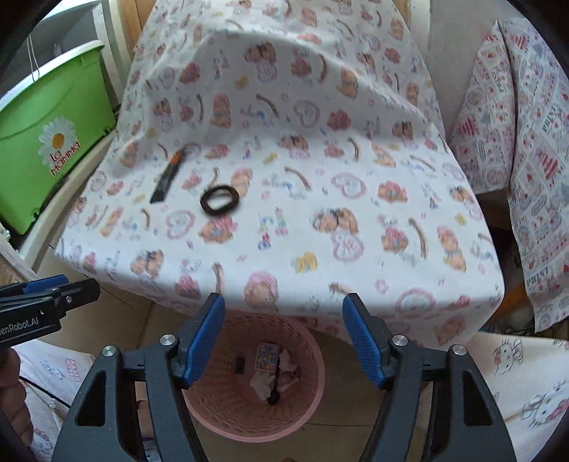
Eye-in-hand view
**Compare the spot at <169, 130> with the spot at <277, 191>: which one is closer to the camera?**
the spot at <277, 191>

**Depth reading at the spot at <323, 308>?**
around 13.9 cm

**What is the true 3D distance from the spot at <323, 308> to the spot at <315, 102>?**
around 23.6 cm

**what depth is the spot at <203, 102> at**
around 23.3 cm

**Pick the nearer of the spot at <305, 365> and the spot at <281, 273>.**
the spot at <281, 273>

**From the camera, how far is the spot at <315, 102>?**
around 23.2 cm

